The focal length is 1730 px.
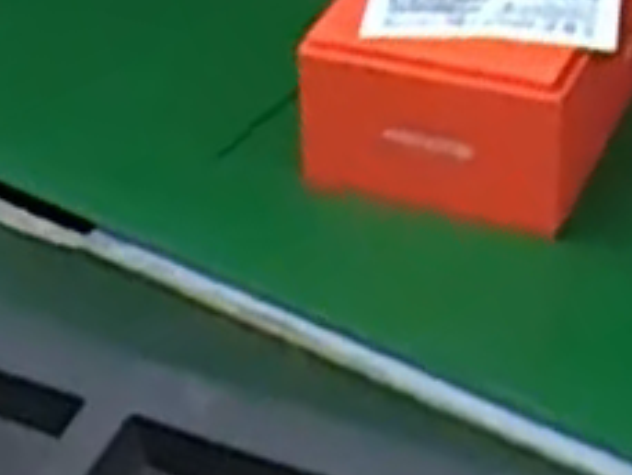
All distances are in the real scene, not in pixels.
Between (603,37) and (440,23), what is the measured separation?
0.053 metres

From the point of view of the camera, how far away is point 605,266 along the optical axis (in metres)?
0.715

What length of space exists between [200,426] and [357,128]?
140 millimetres

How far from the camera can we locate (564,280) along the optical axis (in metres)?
0.712

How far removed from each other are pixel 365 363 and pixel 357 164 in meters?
0.081

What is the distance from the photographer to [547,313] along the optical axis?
0.707 m

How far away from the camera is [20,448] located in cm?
49.3

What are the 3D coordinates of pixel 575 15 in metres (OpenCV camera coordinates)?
(0.085, -0.073, 0.573)

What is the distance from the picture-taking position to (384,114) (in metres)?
0.572

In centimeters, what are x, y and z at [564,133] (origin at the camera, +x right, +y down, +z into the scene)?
(8.1, -3.4, 57.4)

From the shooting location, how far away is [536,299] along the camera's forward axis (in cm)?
70.6

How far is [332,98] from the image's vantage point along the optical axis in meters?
0.582

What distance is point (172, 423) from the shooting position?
18.91 inches

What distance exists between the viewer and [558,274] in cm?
71.3

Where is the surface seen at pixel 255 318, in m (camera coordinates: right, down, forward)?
(-0.019, 0.025, 0.547)
